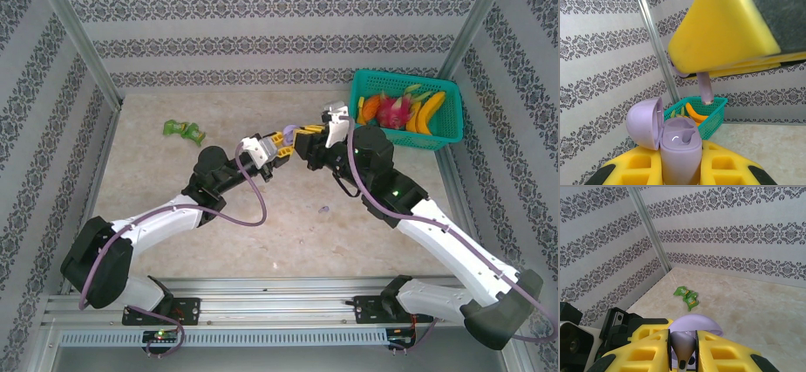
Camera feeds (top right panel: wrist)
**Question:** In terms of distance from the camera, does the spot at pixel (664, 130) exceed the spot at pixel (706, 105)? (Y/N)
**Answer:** N

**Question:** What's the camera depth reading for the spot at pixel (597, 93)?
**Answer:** 52.6 cm

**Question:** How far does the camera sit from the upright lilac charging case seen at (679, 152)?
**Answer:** 6.4 cm

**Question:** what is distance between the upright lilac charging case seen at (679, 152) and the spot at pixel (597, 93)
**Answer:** 54.5 cm

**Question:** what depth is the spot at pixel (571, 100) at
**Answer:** 46.1 cm

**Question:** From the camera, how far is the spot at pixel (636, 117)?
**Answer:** 6.8 cm

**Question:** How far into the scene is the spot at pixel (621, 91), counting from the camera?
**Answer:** 60.2 cm

